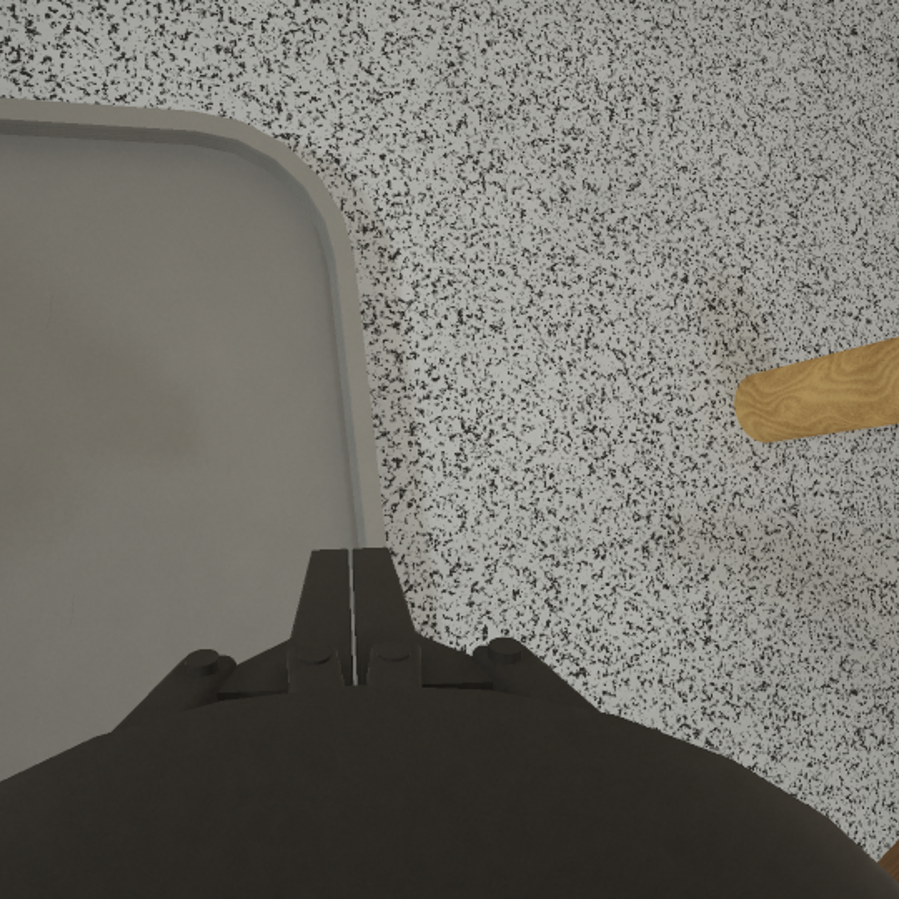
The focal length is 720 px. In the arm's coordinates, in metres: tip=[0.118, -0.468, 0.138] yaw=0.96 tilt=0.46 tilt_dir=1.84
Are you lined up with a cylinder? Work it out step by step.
Cylinder: pixel (851, 388)
Where the gripper would land: (266, 571)
Error right in the picture ≈ 0.195 m
Error up in the picture ≈ 0.053 m
Picture right, in the arm's axes = (cos(yaw), sin(yaw)) = (cos(0.96), sin(0.96)) = (0.574, 0.819)
Picture up, in the arm's axes = (-sin(yaw), cos(yaw)) = (-0.819, 0.574)
Move = error right × picture right + error up × picture up = 0.195 × (0.574, 0.819) + 0.053 × (-0.819, 0.574) = (0.069, 0.190) m
Goal = tip + move = (0.118, -0.468) + (0.069, 0.190) = (0.187, -0.278) m
Length of the move = √(0.069² + 0.190²) = 0.202 m
Lined up (within 0.02 m)? 0.202 ≥ 0.02, so no
